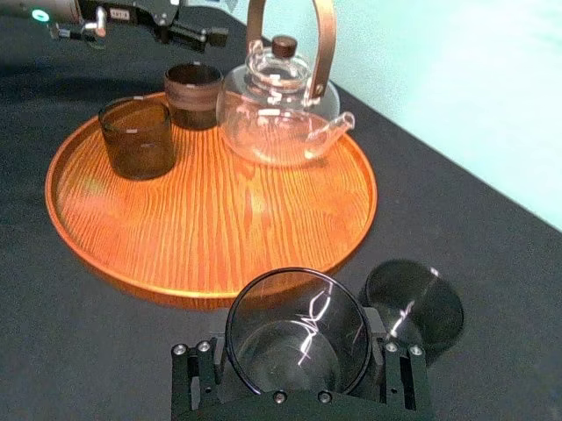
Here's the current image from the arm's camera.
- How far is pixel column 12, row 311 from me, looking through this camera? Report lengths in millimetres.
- I'd say 242 mm.
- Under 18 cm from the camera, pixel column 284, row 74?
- Nope.
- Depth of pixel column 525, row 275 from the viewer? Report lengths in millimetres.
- It's roughly 324 mm from the lens.
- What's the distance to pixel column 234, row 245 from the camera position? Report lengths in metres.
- The camera is 0.305 m from pixel column 234, row 245.
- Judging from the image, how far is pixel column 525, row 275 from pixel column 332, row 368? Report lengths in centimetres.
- It comes to 24.6 cm.
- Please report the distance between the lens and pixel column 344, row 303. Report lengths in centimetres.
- It's about 18.2 cm away.
